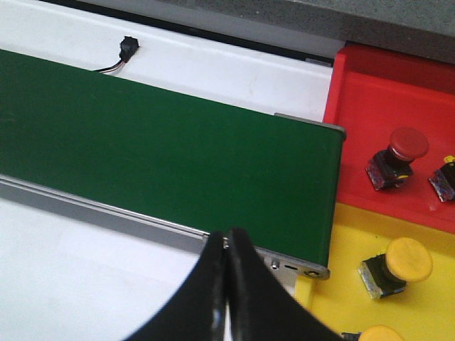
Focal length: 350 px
- Aim at the yellow tray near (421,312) image vertical direction: down
- forward gap from the gripper tips along the gripper's axis to the yellow-capped button near (408,259) (centimeters): 15.3
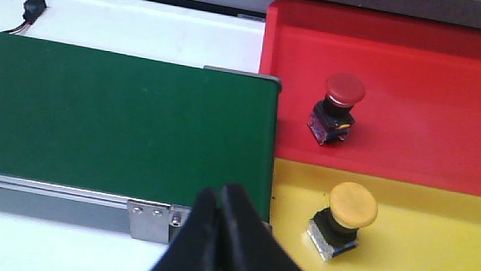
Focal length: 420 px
- Aim at the yellow tray near (423,264) image vertical direction: down
- forward gap from the gripper tips along the gripper's axis to the red tray near (425,130) (centimeters): 34.9
